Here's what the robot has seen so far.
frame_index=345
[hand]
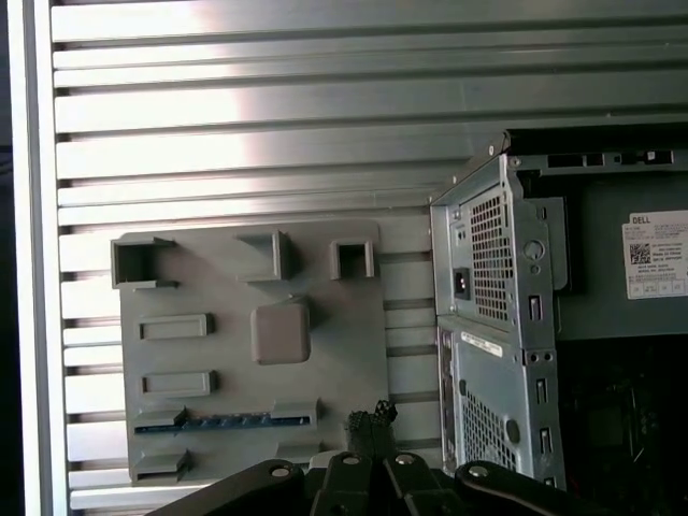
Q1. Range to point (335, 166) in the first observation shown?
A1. Somewhere near 14.4 in.

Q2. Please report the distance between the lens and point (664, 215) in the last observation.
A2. It's roughly 8.3 in from the lens.

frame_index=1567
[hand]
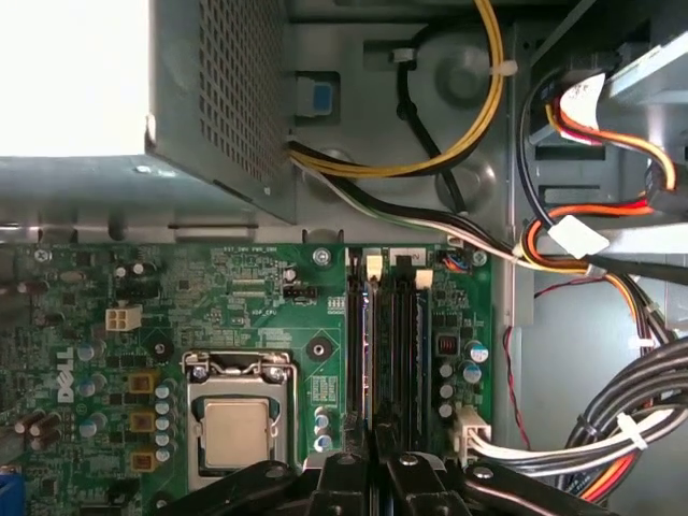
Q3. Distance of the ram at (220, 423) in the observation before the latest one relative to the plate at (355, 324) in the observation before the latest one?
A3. It's about 5.2 in.

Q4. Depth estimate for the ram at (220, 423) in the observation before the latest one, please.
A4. Looks like 13.2 in.

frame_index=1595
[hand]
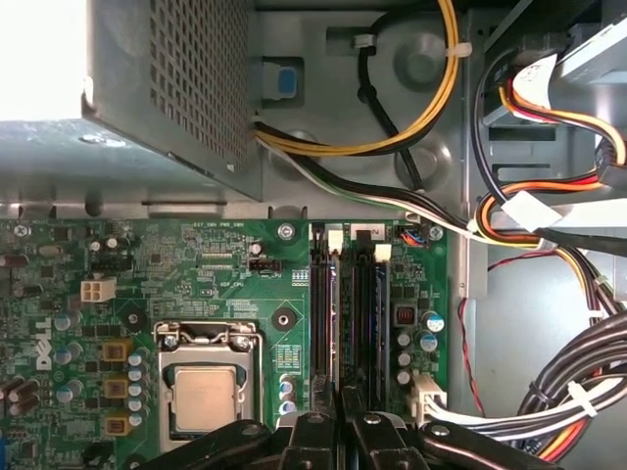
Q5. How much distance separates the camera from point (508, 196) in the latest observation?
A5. Looks like 5.1 in.

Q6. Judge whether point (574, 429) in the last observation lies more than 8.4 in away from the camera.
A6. No

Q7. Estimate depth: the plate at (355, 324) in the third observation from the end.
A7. Close to 14.1 in.

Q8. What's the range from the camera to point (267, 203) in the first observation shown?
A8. Estimated at 14.3 in.

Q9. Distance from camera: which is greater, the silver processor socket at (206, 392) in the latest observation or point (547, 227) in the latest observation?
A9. Farther: the silver processor socket at (206, 392) in the latest observation

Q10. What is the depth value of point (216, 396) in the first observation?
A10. The camera is 13.8 in from point (216, 396) in the first observation.

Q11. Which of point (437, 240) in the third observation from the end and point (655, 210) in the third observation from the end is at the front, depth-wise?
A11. point (655, 210) in the third observation from the end

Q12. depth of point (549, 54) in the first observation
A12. About 14.7 in.

